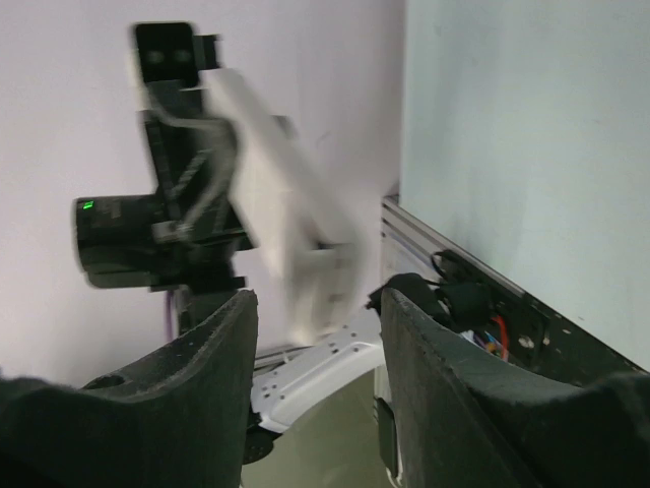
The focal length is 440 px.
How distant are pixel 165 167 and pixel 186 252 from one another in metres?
0.099

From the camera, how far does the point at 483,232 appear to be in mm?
550

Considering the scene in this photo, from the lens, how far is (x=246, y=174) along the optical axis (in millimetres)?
189

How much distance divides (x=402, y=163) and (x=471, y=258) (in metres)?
0.221

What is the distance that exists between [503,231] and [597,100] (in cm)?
18.2

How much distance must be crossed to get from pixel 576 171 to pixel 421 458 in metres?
0.394

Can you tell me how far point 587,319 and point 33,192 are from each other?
722mm

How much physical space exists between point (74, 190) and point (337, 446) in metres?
0.839

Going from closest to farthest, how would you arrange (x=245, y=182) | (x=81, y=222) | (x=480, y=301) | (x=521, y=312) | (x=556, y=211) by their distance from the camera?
(x=245, y=182) → (x=81, y=222) → (x=556, y=211) → (x=521, y=312) → (x=480, y=301)

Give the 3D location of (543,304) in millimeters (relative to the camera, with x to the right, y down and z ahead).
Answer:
(237, 66, 473)

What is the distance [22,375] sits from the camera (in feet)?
2.385

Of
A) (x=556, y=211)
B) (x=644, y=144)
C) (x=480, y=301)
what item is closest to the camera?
(x=644, y=144)

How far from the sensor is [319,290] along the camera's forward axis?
15.0 centimetres

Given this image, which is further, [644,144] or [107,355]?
[107,355]

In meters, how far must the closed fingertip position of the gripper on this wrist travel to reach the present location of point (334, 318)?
0.014

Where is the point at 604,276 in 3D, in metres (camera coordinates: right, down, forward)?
(0.254, 0.029, 0.395)

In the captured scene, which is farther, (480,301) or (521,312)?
(480,301)

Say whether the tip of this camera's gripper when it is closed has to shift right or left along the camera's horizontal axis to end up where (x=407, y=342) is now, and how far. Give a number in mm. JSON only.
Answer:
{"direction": "right", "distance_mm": 21}

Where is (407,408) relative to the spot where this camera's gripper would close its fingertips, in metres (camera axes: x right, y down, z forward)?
(0.022, 0.022, -0.044)

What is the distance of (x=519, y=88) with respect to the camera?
453mm

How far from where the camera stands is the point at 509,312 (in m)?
0.518

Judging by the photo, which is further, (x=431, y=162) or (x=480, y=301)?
(x=431, y=162)

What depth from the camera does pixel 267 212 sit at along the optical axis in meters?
0.175

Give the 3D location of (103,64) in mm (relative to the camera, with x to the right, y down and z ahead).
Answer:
(-304, -245, 591)

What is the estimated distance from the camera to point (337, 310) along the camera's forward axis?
0.155 m

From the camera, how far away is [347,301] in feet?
0.496

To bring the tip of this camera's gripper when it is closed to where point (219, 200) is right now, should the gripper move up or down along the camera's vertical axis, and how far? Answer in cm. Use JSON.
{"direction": "up", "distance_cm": 3.9}
